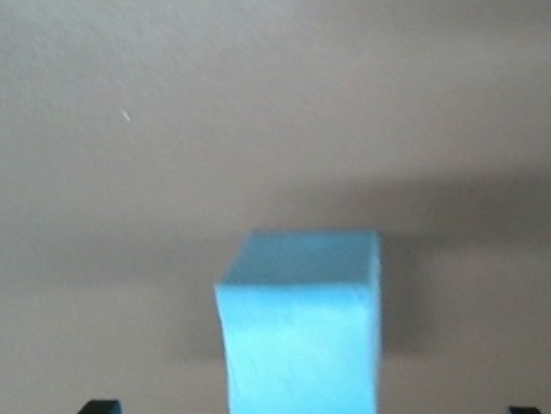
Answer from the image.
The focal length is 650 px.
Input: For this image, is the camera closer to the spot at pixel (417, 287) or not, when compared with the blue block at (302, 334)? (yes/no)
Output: no
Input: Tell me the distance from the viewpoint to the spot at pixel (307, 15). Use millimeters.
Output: Depth: 262 mm.
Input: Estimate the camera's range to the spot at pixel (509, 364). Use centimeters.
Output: That's 29.5 cm.
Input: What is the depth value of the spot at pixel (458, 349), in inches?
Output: The spot at pixel (458, 349) sits about 11.7 in away.
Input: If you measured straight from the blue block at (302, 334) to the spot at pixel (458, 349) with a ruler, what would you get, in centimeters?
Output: Around 9.3 cm, point to point.
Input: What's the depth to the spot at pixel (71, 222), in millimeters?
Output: About 311 mm from the camera.
